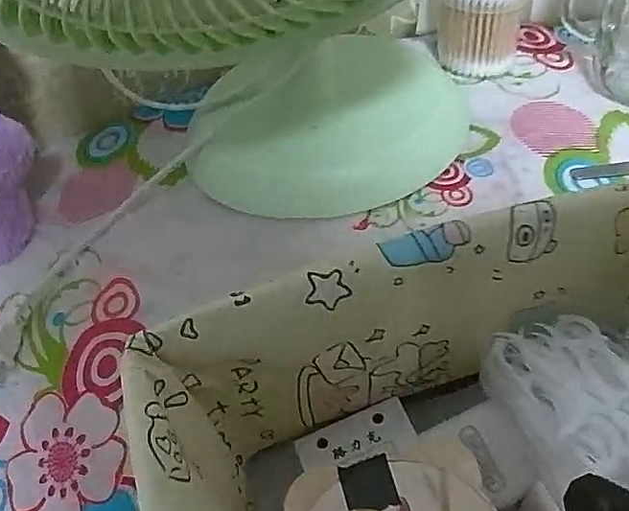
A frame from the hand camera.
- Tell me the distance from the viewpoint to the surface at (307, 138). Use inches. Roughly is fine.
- It's about 13 inches away.
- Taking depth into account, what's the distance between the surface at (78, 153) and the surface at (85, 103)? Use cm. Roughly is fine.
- approx 4 centimetres
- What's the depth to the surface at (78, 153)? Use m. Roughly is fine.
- Approximately 0.40 metres.
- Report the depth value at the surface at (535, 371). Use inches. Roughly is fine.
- Roughly 7 inches from the viewpoint.
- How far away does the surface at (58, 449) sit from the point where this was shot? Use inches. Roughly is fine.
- Approximately 10 inches.
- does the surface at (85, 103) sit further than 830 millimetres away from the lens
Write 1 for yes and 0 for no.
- 0
